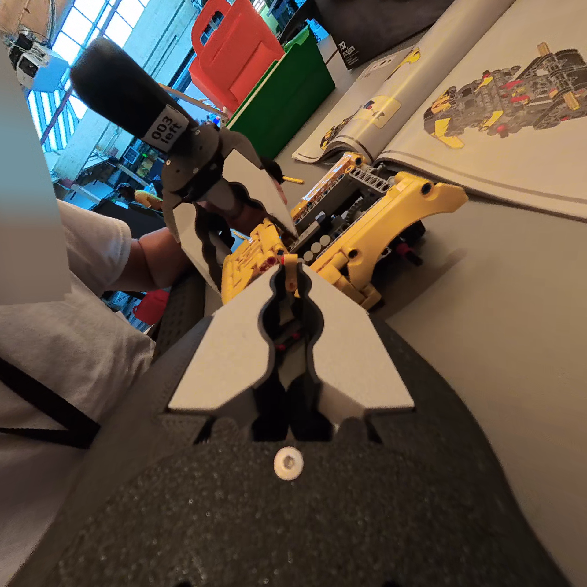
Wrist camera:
Find the depth of the surface at (356, 142). Use cm.
23.1 cm from the camera.
Find the depth of the surface at (84, 6). Use cm.
400.7 cm from the camera.
Find the depth of the surface at (371, 388). Use cm.
6.8 cm from the camera.
Find the depth of the surface at (495, 203). Use cm.
14.4 cm from the camera.
Find the depth of the surface at (127, 190). Use cm.
376.3 cm from the camera.
Find the depth of the surface at (402, 373). Use cm.
7.3 cm from the camera.
